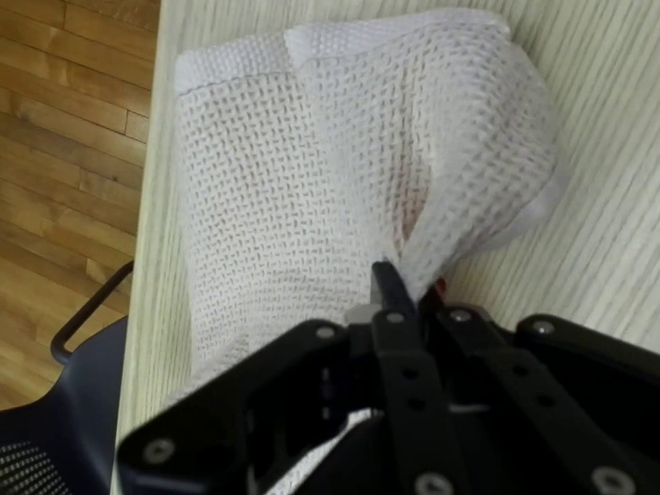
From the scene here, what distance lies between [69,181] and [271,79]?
117.1cm

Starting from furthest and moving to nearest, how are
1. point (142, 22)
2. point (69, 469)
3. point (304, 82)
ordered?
1. point (142, 22)
2. point (69, 469)
3. point (304, 82)

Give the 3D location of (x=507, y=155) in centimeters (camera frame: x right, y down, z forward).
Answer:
(5.6, -2.9, 16.2)

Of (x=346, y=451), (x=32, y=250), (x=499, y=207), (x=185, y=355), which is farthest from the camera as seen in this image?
(x=32, y=250)

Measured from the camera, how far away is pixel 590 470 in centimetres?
7.3

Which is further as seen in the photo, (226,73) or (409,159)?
(226,73)

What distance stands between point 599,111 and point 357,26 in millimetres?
103

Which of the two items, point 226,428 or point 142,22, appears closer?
point 226,428

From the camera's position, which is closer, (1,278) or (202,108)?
(202,108)

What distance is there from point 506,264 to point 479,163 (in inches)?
3.61

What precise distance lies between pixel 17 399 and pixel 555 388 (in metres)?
1.86

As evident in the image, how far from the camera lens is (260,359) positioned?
10.8 centimetres

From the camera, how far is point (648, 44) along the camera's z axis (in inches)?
7.59

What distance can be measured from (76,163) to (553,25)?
121.1cm

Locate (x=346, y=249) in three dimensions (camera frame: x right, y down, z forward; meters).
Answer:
(0.007, 0.001, 0.213)

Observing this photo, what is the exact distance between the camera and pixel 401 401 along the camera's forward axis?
0.09m

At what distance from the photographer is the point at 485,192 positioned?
0.516 ft

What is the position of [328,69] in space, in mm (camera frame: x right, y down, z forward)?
(-1, -73, 204)

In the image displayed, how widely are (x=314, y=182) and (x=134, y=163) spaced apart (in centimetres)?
103.3

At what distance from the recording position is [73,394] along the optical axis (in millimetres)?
747

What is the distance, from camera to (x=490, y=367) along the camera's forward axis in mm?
99

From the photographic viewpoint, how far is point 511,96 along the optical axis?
0.559 feet

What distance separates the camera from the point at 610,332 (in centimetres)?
23.5
